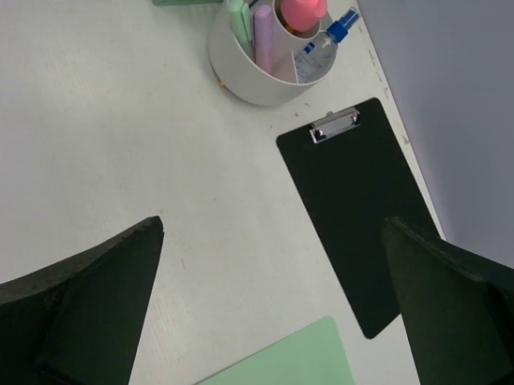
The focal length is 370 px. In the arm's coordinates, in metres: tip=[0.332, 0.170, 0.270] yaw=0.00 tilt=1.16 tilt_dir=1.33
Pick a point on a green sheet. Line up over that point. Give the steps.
Green sheet: pixel (308, 361)
Spot straight below the gripper: (144, 251)
Error right in the image ≈ 0.203 m
Error up in the image ≈ -0.130 m
Image right, in the arm's axes = (cos(yaw), sin(yaw)) = (cos(0.00), sin(0.00)) = (1.000, 0.000)
Image up, in the arm's axes = (-sin(yaw), cos(yaw)) = (0.000, 1.000)
Move = error right * image right + error up * image up = 0.203 * (1.000, 0.000) + (-0.130) * (0.000, 1.000) = (0.203, -0.130) m
Target = tip + move = (0.332, 0.170) + (0.203, -0.130) = (0.535, 0.040) m
Length of the move = sqrt(0.203^2 + (-0.130)^2) = 0.241 m
Lined up to begin with (within 0.02 m)? 0.241 >= 0.02, so no
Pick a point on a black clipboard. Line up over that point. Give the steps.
Black clipboard: pixel (345, 162)
Spot straight below the gripper: (144, 251)
Error right in the image ≈ 0.275 m
Error up in the image ≈ 0.133 m
Image right, in the arm's axes = (cos(yaw), sin(yaw)) = (cos(0.00), sin(0.00)) = (1.000, 0.000)
Image up, in the arm's axes = (-sin(yaw), cos(yaw)) = (0.000, 1.000)
Move = error right * image right + error up * image up = 0.275 * (1.000, 0.000) + 0.133 * (0.000, 1.000) = (0.275, 0.133) m
Target = tip + move = (0.332, 0.170) + (0.275, 0.133) = (0.607, 0.303) m
Length of the move = sqrt(0.275^2 + 0.133^2) = 0.305 m
Lined up to begin with (within 0.02 m)? 0.305 >= 0.02, so no
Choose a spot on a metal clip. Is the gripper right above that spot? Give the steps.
Metal clip: pixel (333, 125)
Spot straight below the gripper: (144, 251)
Error right in the image ≈ 0.252 m
Error up in the image ≈ 0.186 m
Image right, in the arm's axes = (cos(yaw), sin(yaw)) = (cos(0.00), sin(0.00)) = (1.000, 0.000)
Image up, in the arm's axes = (-sin(yaw), cos(yaw)) = (0.000, 1.000)
Move = error right * image right + error up * image up = 0.252 * (1.000, 0.000) + 0.186 * (0.000, 1.000) = (0.252, 0.186) m
Target = tip + move = (0.332, 0.170) + (0.252, 0.186) = (0.584, 0.356) m
Length of the move = sqrt(0.252^2 + 0.186^2) = 0.313 m
Lined up (within 0.02 m)? 0.313 >= 0.02, so no
